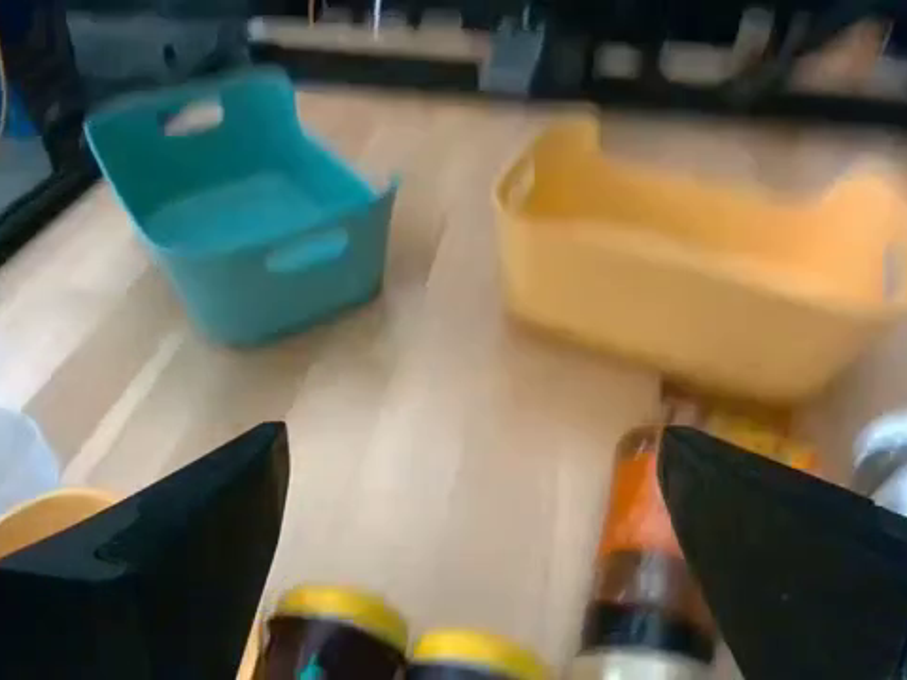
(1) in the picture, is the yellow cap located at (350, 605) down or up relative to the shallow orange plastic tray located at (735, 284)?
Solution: down
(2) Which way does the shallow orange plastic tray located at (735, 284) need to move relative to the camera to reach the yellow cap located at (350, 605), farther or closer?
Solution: closer
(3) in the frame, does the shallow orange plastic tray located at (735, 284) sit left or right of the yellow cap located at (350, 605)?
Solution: right
